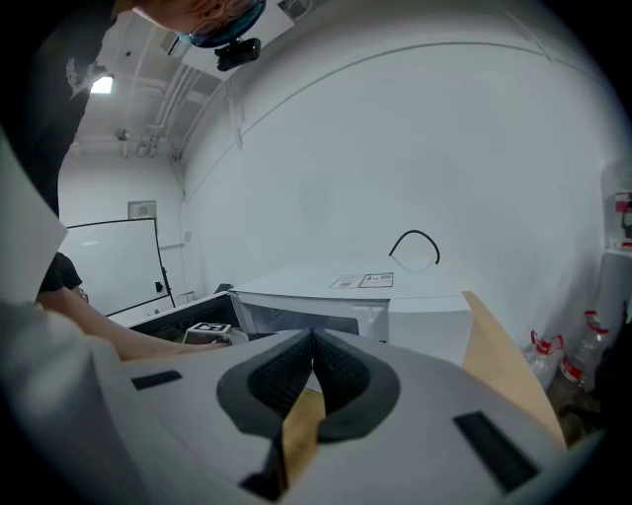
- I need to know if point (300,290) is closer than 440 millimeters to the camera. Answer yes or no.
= Yes.
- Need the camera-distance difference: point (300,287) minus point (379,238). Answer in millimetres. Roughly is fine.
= -396
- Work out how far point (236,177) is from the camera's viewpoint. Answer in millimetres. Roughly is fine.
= 1071
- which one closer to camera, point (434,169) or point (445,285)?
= point (445,285)
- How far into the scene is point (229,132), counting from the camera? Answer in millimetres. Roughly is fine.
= 1063
